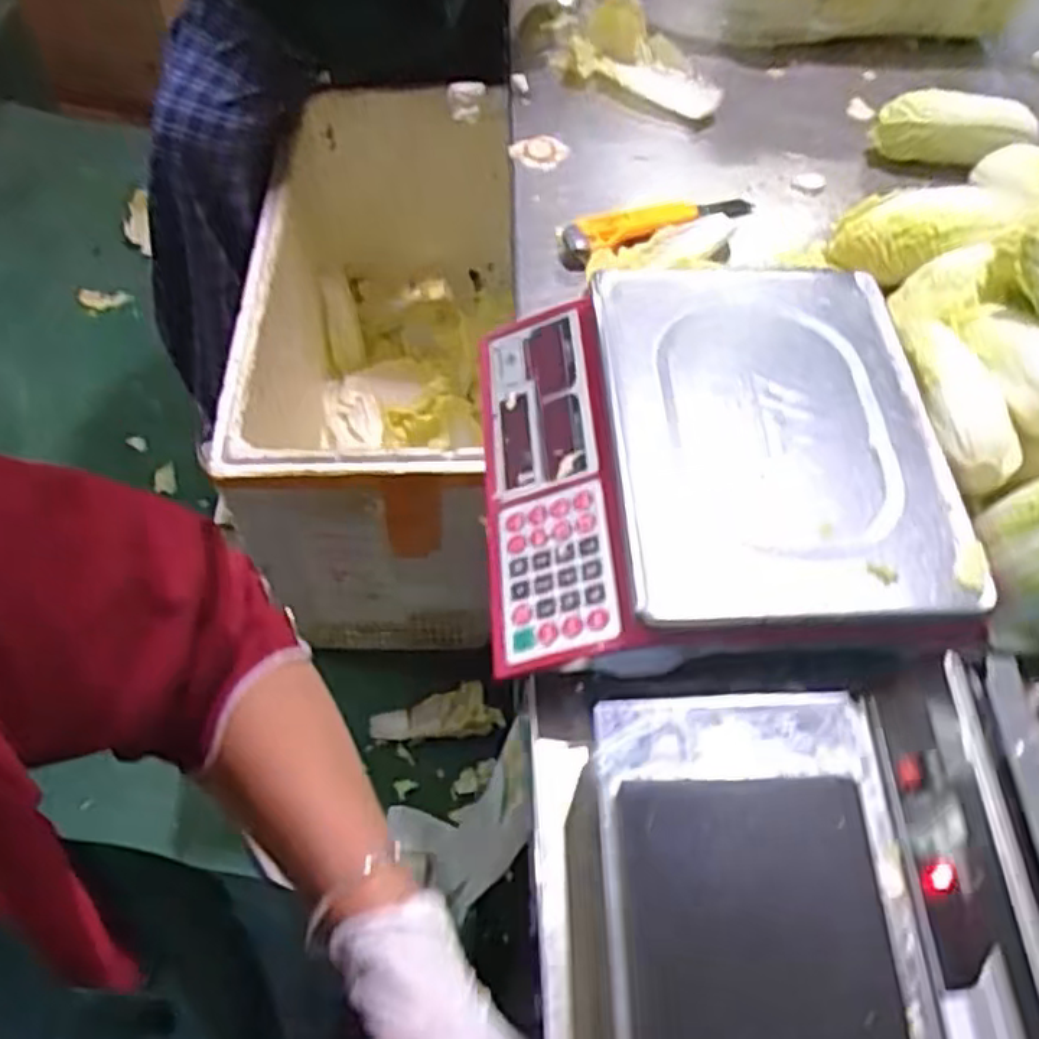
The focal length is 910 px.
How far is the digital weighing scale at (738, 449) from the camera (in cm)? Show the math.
Edges: (486, 549), (983, 549)
Physical size ~ 35.3 cm
Apparent size = 983 - 486 = 497 px
Depth = focal length * physical size / apparent size = 910 * 35.3 / 497 = 64.6 cm
